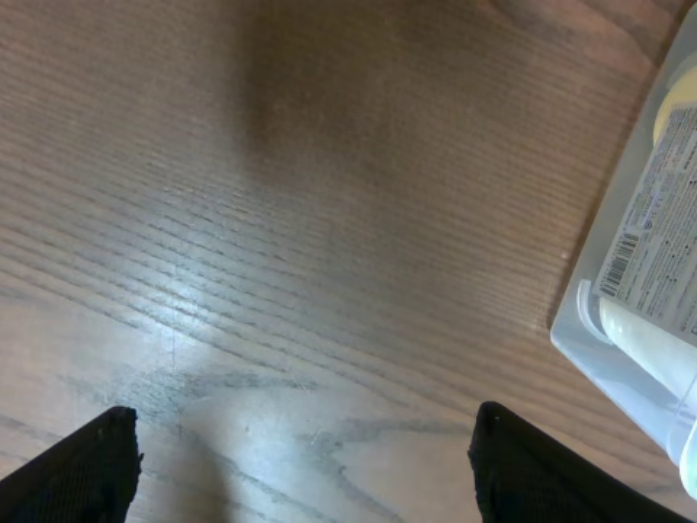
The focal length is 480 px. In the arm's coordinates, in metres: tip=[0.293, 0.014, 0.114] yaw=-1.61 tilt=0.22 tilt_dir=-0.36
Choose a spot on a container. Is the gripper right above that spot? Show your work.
Container: pixel (696, 414)
Where the gripper would land: (275, 270)
Offset right in the image ≈ 0.127 m
Offset up in the image ≈ -0.023 m
Image right, in the arm's axes = (cos(yaw), sin(yaw)) = (cos(-1.61), sin(-1.61)) = (-0.039, -0.999)
Image up, in the arm's axes = (-sin(yaw), cos(yaw)) = (0.999, -0.039)
Move = offset right × image right + offset up × image up = 0.127 × (-0.039, -0.999) + (-0.023) × (0.999, -0.039) = (-0.028, -0.126) m
New position = tip + move = (0.293, 0.014) + (-0.028, -0.126) = (0.265, -0.112) m
Length of the move = √((-0.028)² + (-0.126)²) = 0.129 m
Lined up (within 0.02 m)? 0.129 ≥ 0.02, so no
